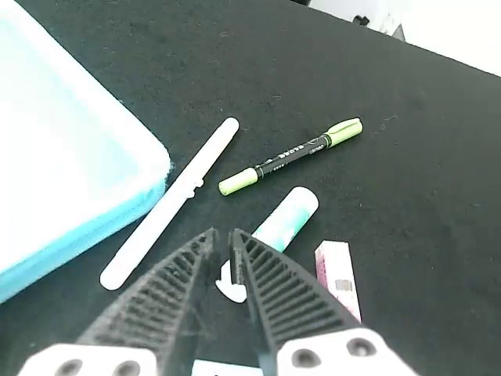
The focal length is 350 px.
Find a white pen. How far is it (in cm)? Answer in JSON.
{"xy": [145, 235], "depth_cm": 19.0}
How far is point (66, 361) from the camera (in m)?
0.073
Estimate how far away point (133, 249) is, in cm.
18.5
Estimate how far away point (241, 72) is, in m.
0.290
